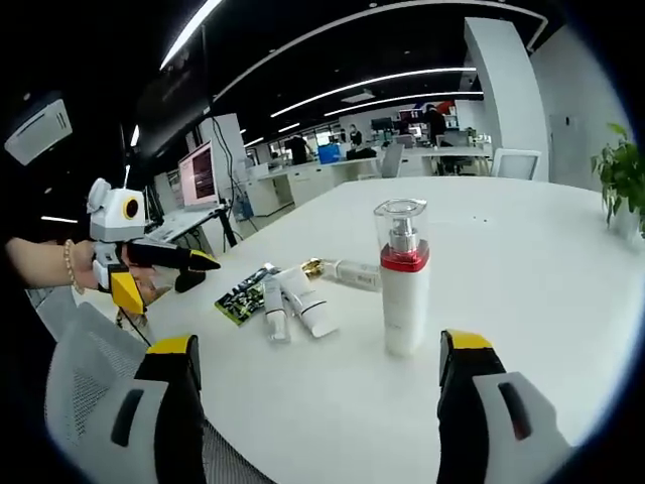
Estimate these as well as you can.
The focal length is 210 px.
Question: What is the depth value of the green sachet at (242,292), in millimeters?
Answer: 402 millimeters

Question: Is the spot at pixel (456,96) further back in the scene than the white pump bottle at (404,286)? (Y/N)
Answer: Y

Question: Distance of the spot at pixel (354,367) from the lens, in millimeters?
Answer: 211 millimeters

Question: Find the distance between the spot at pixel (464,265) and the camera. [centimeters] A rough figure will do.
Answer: 31 centimeters

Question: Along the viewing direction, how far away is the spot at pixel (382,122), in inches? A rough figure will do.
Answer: 195 inches

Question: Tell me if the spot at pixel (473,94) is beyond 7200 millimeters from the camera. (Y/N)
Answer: N

